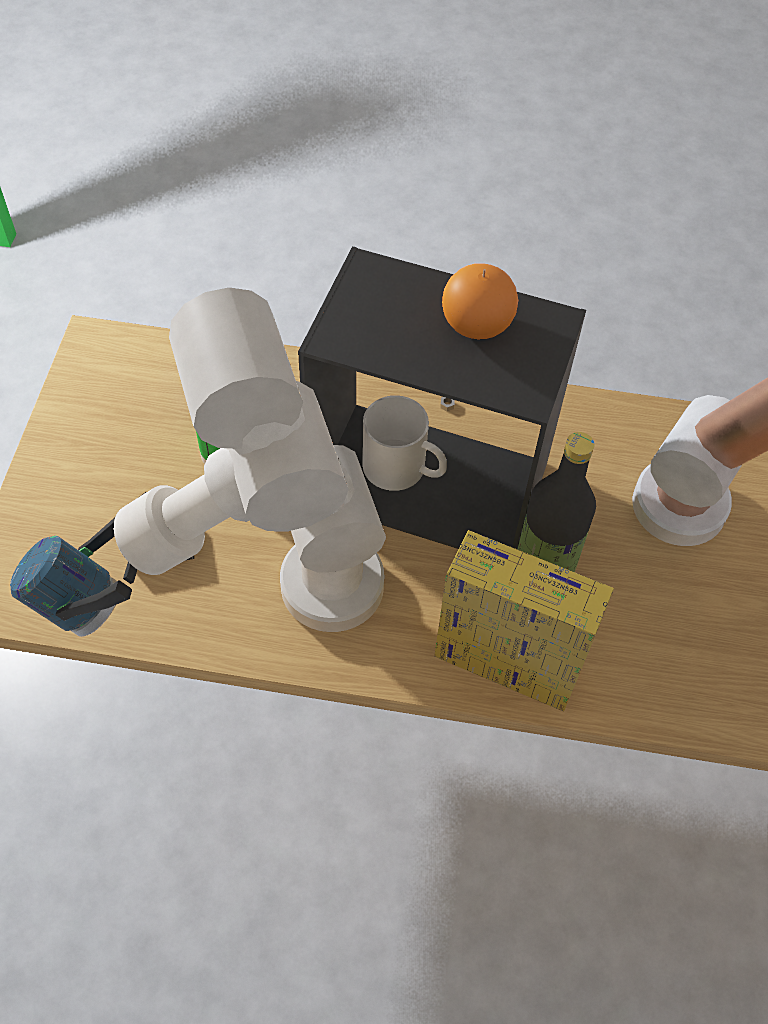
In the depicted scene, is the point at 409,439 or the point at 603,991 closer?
the point at 409,439

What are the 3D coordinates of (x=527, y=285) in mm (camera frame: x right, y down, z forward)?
(340, -537, 2660)

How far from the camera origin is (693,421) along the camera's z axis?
4.536 feet

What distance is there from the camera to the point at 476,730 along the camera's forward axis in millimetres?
2061

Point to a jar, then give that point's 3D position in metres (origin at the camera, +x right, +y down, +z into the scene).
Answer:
[60, 583], at (-0.348, 0.077, 1.206)

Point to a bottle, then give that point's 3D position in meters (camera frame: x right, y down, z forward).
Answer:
[561,508], at (0.199, -0.004, 1.261)

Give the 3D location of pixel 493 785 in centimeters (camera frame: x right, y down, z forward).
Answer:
(19.6, 48.9, 200.7)

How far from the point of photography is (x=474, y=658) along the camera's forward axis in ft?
4.42

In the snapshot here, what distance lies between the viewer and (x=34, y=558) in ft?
4.03

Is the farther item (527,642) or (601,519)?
(601,519)

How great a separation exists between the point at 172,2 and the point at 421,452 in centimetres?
232.4

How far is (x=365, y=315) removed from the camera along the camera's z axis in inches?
50.32

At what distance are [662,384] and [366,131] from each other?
1068 mm

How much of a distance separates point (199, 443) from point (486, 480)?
0.39 m

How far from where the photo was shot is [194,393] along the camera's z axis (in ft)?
3.23

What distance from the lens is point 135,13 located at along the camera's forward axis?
3187mm

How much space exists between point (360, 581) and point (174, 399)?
16.26 inches

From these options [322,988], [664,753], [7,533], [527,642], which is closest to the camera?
[527,642]

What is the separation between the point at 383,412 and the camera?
149.7 cm
